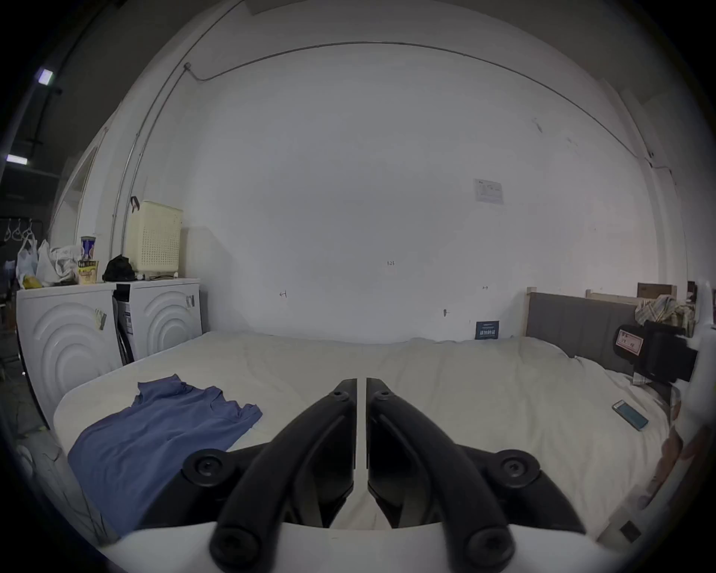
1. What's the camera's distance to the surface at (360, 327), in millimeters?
1222mm
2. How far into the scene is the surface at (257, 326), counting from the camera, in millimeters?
1269mm
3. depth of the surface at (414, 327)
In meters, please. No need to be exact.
1.20m
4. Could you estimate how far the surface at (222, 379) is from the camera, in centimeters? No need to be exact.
58cm
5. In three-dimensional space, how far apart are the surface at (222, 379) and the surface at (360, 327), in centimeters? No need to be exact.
80cm
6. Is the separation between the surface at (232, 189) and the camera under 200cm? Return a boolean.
true
